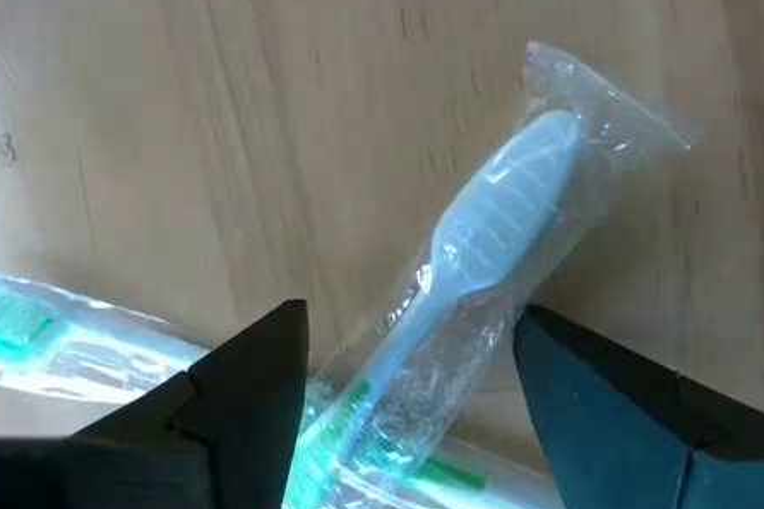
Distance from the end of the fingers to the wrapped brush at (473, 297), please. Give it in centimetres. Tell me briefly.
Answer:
Close to 2.7 cm.
